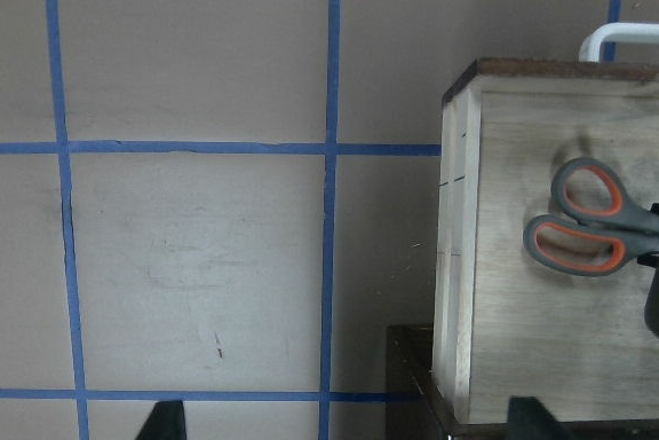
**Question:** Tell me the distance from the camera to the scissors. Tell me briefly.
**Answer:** Roughly 0.369 m.

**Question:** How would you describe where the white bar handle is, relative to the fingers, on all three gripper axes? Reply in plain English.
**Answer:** 0.195 m right, 0.149 m up and 0.215 m forward in the hand's frame.

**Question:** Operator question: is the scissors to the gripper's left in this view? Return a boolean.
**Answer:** false

